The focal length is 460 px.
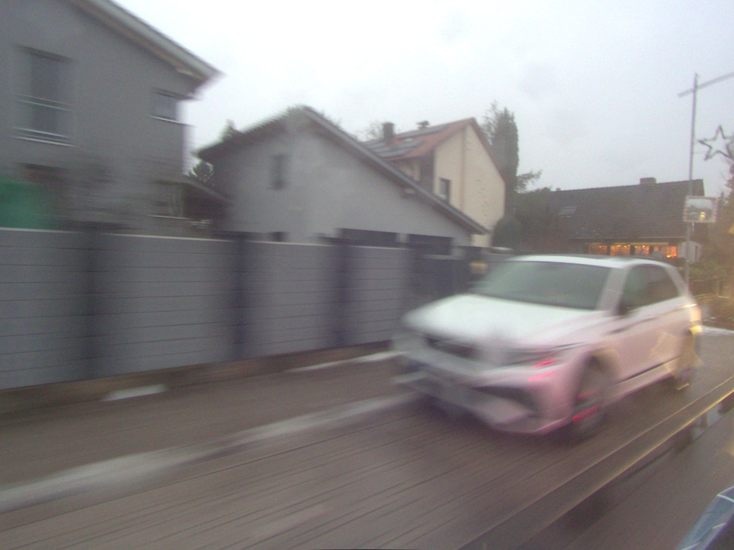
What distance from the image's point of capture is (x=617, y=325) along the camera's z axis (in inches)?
167

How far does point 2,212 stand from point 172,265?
2.40 meters

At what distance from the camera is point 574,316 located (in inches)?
160

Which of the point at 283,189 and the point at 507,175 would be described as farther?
the point at 507,175

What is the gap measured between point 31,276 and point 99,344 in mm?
829

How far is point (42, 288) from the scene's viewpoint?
4.11 m

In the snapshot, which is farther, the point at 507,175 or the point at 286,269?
the point at 507,175

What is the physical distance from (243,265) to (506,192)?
3351 cm

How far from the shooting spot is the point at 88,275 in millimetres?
4307

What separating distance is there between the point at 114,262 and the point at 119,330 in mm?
651

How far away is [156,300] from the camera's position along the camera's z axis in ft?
15.5

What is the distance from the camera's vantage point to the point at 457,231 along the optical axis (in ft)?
58.4

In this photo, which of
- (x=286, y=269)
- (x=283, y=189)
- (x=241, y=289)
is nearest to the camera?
(x=241, y=289)

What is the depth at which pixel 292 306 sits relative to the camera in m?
5.80

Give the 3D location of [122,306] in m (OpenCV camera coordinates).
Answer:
(-2.38, 0.30, 4.44)

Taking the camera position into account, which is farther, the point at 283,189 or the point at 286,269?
the point at 283,189

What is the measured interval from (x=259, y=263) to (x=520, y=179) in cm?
3430

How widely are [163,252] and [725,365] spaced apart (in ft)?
27.5

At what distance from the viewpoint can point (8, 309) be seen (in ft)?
12.9

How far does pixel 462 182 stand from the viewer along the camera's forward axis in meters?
27.7

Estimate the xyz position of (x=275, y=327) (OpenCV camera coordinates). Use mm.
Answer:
(-1138, 633, 5655)

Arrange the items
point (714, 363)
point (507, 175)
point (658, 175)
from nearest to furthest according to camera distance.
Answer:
point (714, 363)
point (507, 175)
point (658, 175)

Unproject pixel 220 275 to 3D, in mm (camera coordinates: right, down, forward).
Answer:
(-1662, 0, 5184)
